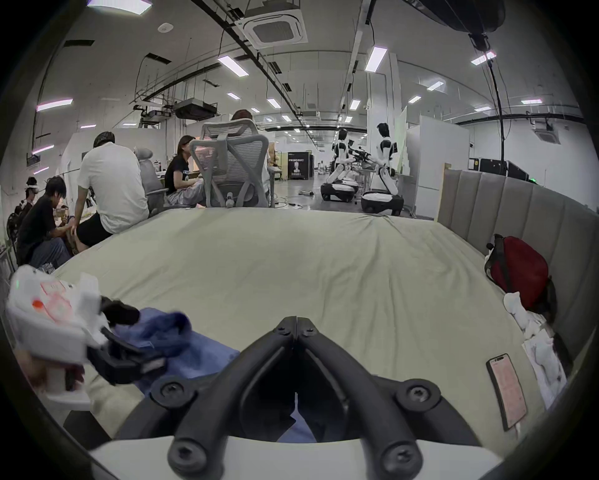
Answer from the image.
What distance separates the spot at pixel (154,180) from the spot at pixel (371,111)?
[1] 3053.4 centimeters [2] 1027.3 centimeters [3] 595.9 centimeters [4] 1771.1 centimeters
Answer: [3] 595.9 centimeters
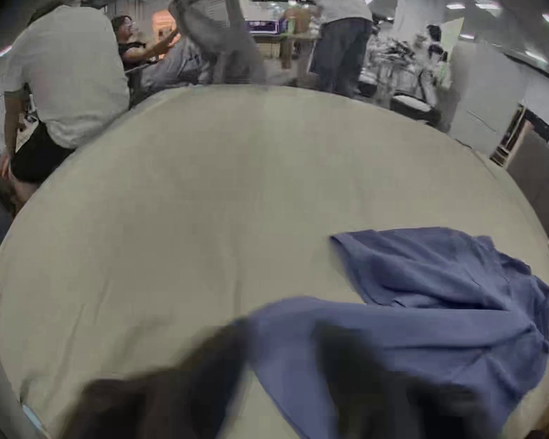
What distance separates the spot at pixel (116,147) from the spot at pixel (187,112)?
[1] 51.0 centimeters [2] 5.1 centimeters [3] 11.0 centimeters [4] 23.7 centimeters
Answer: [4] 23.7 centimeters
